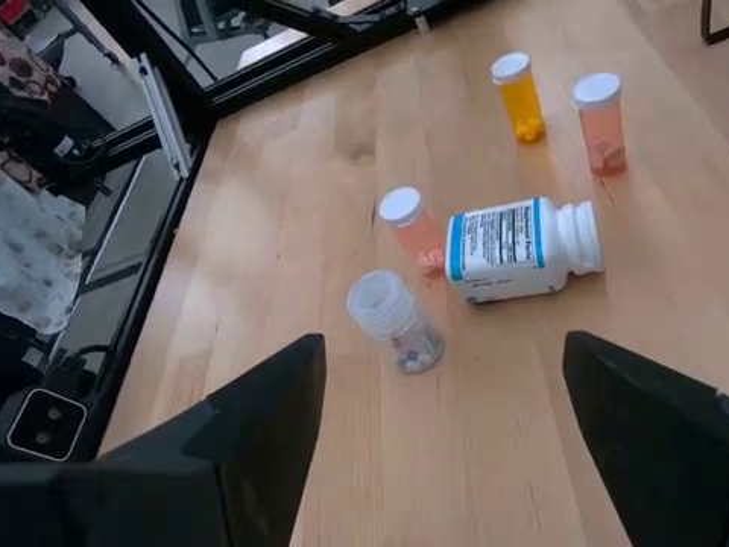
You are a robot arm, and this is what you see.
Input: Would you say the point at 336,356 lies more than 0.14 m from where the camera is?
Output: yes
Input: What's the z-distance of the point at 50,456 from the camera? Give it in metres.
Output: roughly 0.358 m
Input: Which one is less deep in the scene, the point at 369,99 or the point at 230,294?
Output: the point at 230,294
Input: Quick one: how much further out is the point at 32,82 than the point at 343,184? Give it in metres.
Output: roughly 2.320 m
